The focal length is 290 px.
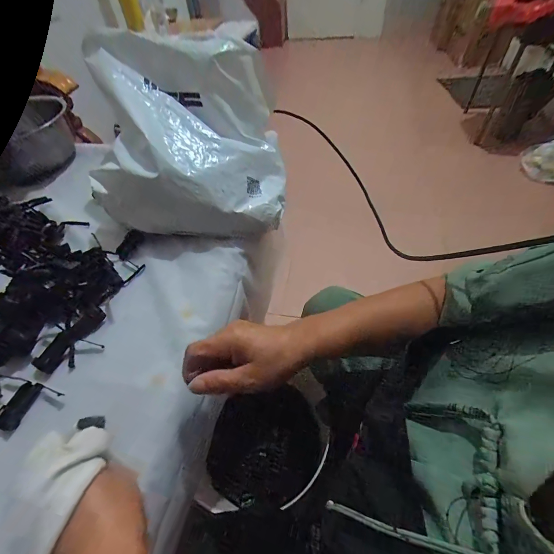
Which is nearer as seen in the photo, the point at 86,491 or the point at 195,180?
the point at 86,491

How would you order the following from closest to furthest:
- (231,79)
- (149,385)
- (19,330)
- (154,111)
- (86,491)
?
(86,491)
(149,385)
(19,330)
(154,111)
(231,79)

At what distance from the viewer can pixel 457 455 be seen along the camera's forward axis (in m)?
0.204

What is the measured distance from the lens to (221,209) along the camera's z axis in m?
0.420

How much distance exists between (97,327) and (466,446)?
398 millimetres

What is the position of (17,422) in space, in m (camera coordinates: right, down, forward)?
(-0.263, 0.147, 0.298)

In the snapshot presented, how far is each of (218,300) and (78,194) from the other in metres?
0.372

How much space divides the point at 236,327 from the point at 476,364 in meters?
0.198

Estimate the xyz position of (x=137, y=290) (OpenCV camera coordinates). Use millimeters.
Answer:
(-191, 19, 402)

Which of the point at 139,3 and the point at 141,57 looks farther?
the point at 139,3

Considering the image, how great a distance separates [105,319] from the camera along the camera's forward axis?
377 millimetres

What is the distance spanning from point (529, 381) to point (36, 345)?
48.3 cm

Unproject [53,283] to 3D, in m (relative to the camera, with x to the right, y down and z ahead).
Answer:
(-0.288, 0.009, 0.378)

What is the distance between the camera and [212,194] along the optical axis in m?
0.411

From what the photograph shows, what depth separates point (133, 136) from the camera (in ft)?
1.332

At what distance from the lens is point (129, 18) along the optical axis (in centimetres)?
157.2

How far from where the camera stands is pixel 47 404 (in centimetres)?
31.1

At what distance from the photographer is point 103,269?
1.357ft

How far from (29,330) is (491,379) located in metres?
0.485

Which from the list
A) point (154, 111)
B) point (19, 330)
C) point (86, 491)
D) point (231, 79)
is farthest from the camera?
point (231, 79)

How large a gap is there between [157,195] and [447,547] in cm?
44.7

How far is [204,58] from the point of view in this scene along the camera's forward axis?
433mm

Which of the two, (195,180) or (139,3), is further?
(139,3)
